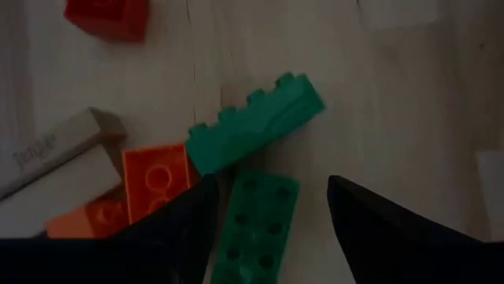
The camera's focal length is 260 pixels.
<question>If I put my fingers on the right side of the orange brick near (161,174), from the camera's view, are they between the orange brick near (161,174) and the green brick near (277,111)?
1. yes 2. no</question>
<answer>1</answer>
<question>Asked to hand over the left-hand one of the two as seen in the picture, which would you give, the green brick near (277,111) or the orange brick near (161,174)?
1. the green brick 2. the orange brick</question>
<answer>2</answer>
